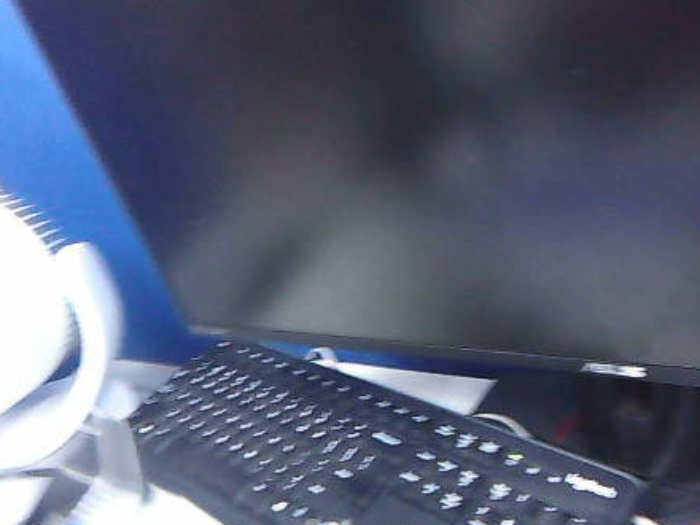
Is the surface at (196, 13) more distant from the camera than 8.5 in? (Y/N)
Y
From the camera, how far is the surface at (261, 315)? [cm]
49.5 cm
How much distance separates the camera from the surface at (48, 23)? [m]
0.410 m
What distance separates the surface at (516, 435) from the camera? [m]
0.496 m
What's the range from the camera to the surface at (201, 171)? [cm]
43.0 cm
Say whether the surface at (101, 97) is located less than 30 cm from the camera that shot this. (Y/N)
N
